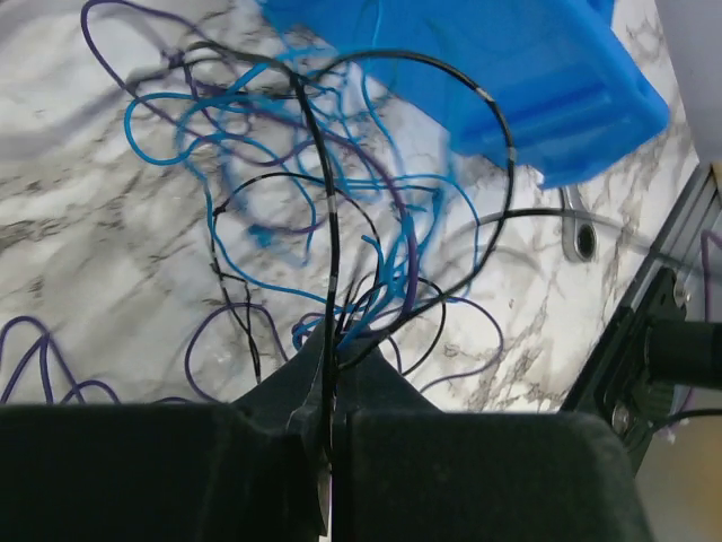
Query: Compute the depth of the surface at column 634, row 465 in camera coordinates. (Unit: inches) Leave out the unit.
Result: 16.6
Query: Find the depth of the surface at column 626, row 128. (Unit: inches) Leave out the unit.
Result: 8.6
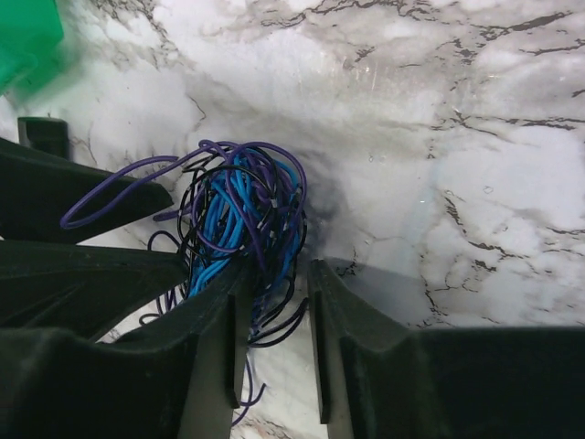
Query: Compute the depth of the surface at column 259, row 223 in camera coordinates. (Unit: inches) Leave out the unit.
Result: 5.5
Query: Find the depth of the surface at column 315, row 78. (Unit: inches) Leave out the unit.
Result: 5.5
